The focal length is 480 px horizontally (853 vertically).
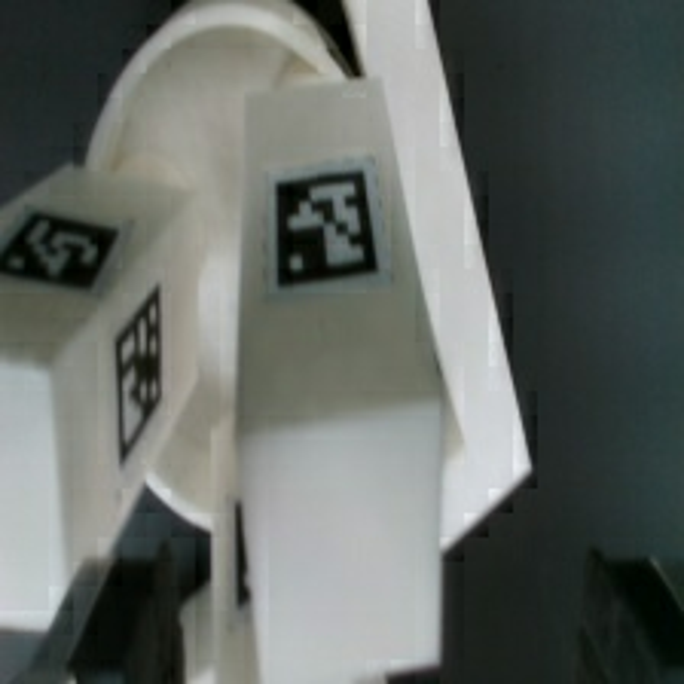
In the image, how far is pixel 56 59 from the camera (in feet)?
0.503

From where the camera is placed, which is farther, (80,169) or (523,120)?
(523,120)

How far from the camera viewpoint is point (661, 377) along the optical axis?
0.700 ft

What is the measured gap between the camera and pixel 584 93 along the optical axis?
0.177 metres

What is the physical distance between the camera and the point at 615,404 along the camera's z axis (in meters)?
0.214

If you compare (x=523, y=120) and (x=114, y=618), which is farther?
(x=523, y=120)

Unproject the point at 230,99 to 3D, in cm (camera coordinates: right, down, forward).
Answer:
(-3.6, -4.2, 15.0)

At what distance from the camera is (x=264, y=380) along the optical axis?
8.1 centimetres

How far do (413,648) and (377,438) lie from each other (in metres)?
0.029

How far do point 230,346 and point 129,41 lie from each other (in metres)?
0.064

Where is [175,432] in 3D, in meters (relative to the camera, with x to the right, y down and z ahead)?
(-0.061, 0.019, 0.171)

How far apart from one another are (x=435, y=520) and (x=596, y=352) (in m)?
0.152

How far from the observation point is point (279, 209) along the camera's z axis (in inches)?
3.99

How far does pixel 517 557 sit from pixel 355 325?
0.174m

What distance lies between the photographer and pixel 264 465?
78 mm

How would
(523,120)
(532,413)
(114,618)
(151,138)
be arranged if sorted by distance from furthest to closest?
(532,413), (523,120), (151,138), (114,618)

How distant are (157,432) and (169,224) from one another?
0.031 metres

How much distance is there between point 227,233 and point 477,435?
0.096m

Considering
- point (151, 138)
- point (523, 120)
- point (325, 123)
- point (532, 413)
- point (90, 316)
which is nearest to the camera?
point (90, 316)

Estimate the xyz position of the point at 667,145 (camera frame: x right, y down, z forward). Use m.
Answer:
(0.123, -0.042, 0.186)

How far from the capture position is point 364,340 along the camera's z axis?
8.5 centimetres

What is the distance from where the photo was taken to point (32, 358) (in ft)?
0.269
